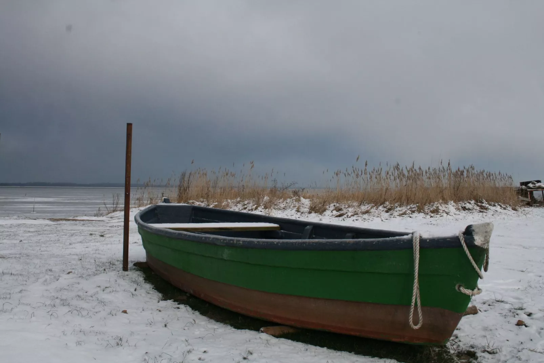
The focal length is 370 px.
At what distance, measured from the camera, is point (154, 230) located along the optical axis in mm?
4664

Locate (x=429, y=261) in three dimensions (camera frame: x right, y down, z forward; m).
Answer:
(1.10, 0.56, 2.59)

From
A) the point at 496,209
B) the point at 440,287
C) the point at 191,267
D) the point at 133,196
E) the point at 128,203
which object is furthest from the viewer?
the point at 133,196

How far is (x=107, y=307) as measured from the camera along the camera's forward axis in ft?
12.2

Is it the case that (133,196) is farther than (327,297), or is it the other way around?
(133,196)

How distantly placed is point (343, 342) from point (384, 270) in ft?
2.83

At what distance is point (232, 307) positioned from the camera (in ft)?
12.2

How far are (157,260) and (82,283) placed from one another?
37.3 inches

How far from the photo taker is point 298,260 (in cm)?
303

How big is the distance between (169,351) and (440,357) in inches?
83.1

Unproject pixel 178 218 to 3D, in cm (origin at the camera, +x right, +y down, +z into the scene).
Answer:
(-185, 73, 731)

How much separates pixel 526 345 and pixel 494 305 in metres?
0.75

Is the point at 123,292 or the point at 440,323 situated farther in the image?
the point at 123,292

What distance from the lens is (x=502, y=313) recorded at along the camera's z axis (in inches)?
138

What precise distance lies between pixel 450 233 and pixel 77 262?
203 inches

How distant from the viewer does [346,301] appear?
9.58 ft

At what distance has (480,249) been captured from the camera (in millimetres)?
2447

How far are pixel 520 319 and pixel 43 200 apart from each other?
32.6 m

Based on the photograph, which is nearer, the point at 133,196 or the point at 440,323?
the point at 440,323

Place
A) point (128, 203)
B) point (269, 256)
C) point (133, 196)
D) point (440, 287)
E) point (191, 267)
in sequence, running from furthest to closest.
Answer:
1. point (133, 196)
2. point (128, 203)
3. point (191, 267)
4. point (269, 256)
5. point (440, 287)

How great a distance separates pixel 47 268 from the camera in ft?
16.5

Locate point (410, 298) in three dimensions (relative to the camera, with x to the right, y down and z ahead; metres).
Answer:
(1.02, 0.86, 2.72)

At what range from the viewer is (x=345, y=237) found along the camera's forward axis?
4.16 metres
